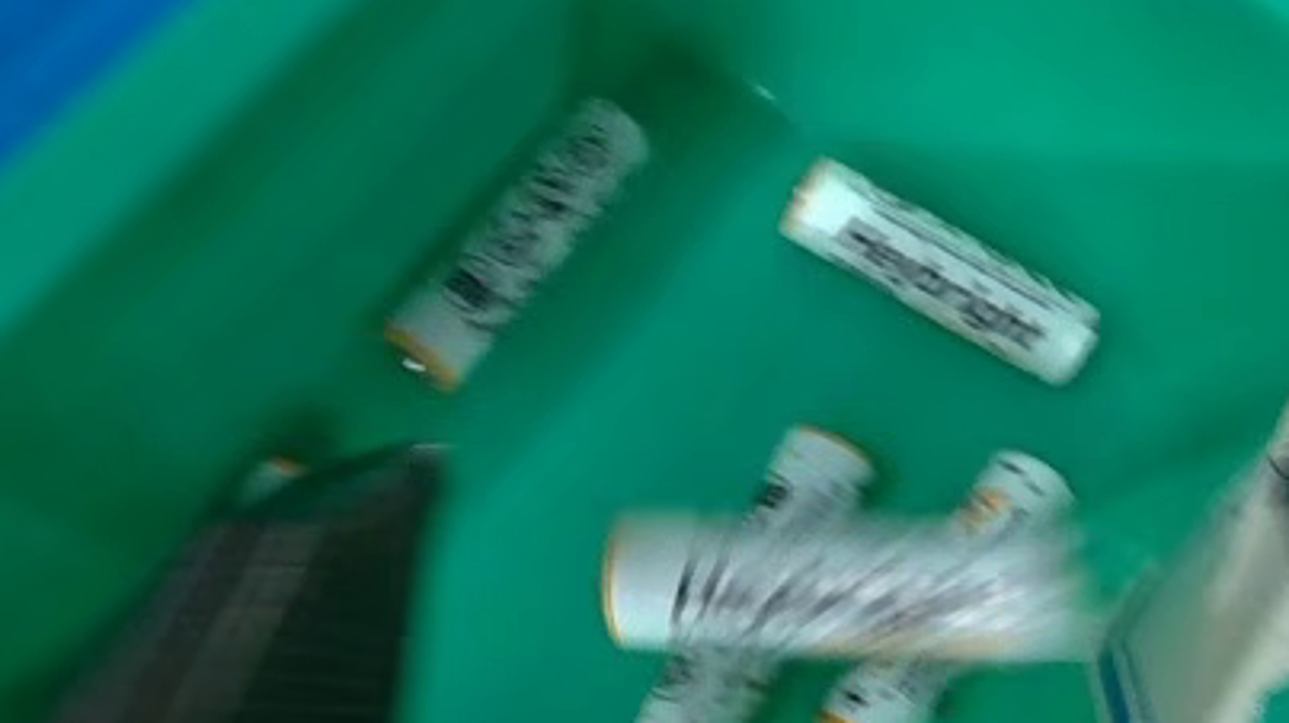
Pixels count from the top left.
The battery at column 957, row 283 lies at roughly 0.20 metres from the camera.
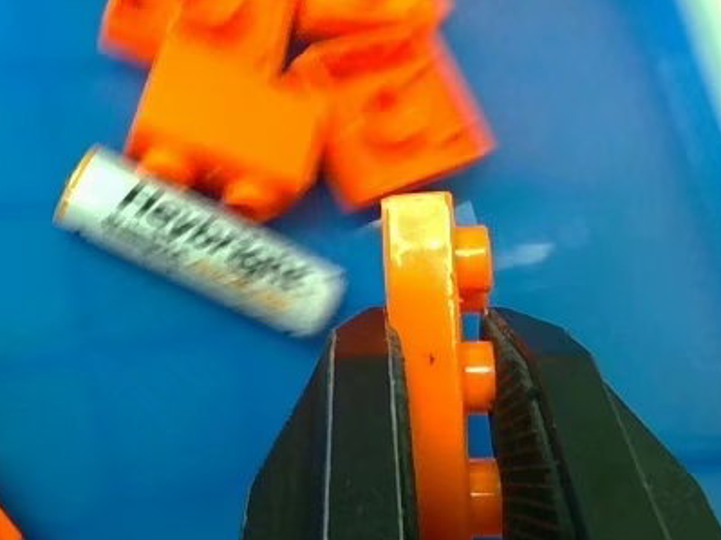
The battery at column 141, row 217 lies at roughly 0.12 metres from the camera.
